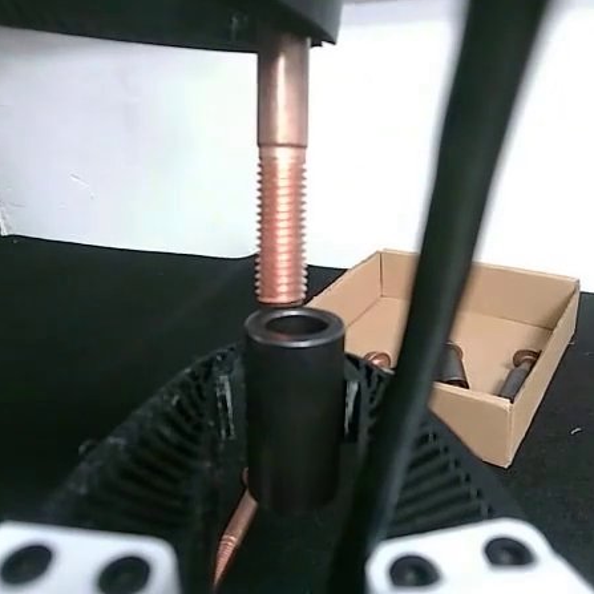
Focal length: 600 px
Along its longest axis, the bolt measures fifty millimetres.
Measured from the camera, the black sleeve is one hundred fourteen millimetres away.
